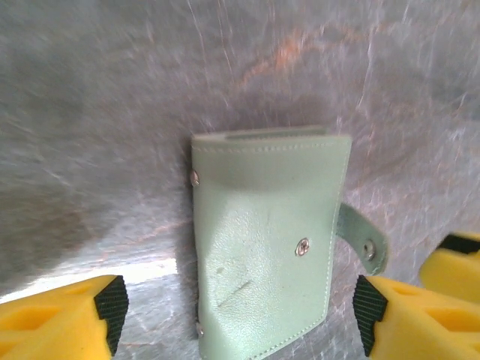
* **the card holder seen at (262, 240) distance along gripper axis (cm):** 3.4
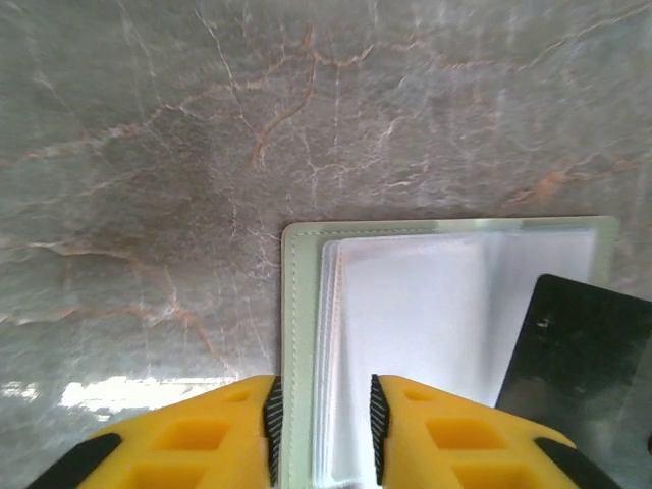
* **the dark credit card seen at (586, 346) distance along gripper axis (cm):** 2.9
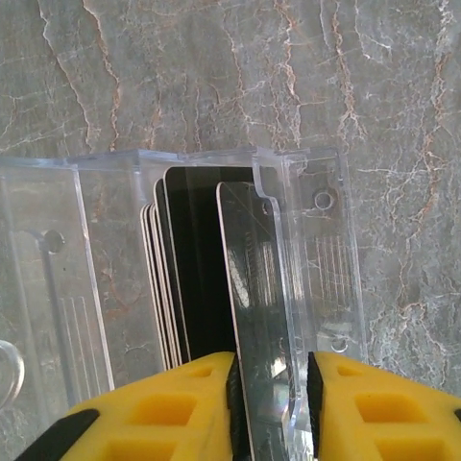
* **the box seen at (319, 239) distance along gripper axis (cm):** 7.2
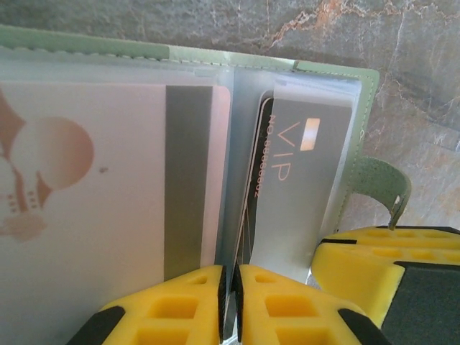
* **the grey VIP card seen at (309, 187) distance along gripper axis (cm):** 3.4
